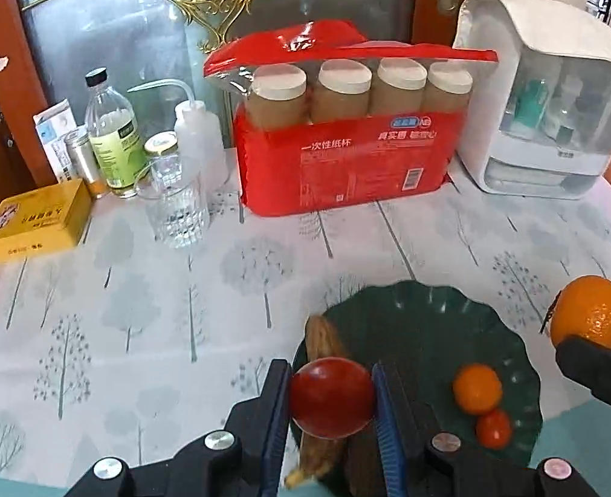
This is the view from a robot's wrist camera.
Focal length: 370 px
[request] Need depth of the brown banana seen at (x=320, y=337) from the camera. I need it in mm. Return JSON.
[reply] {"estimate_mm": 308}
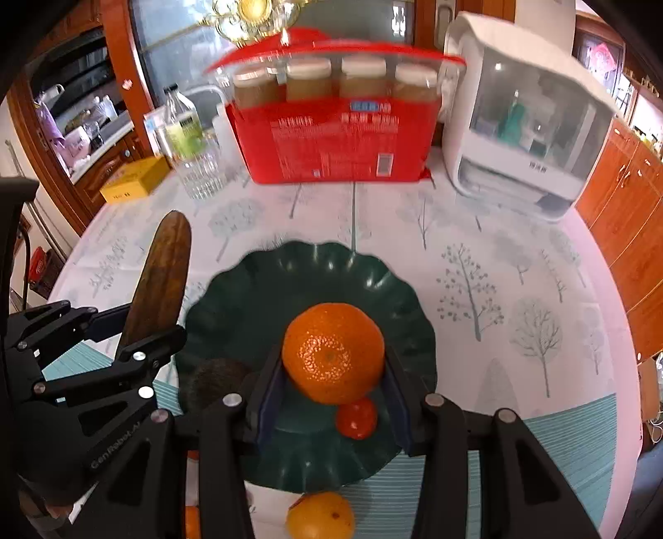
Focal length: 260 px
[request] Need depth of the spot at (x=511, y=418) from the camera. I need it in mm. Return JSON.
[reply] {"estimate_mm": 60}
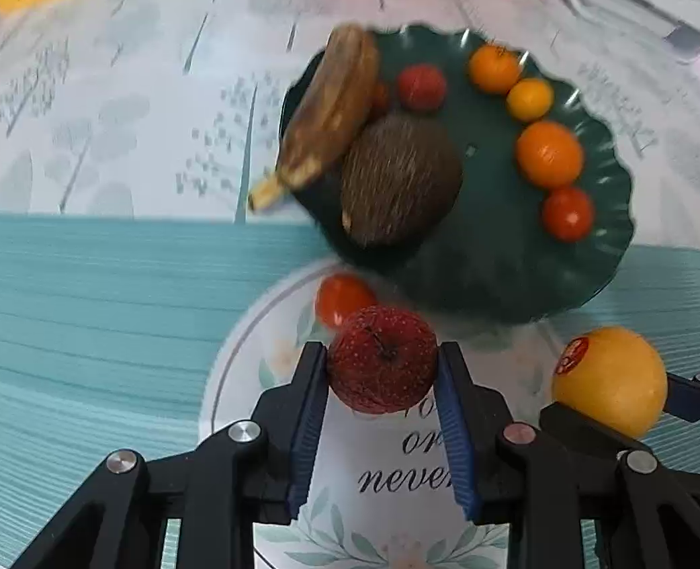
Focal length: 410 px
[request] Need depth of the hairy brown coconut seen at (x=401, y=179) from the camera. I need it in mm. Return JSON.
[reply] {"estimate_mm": 184}
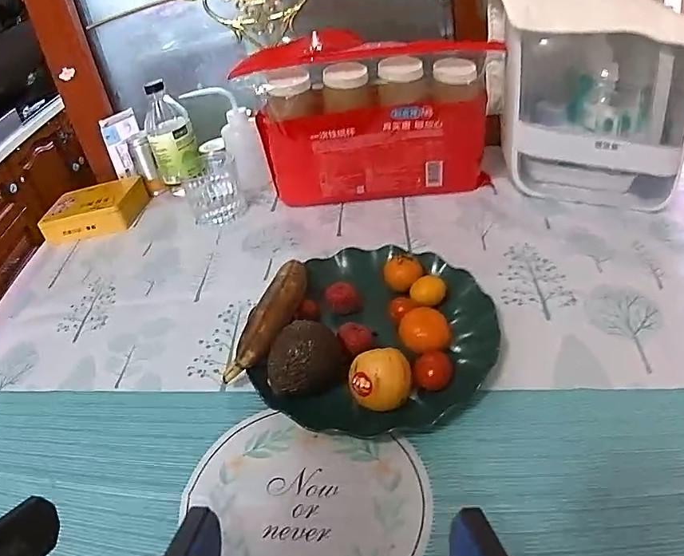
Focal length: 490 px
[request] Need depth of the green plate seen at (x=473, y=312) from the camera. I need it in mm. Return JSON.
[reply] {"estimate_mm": 461}
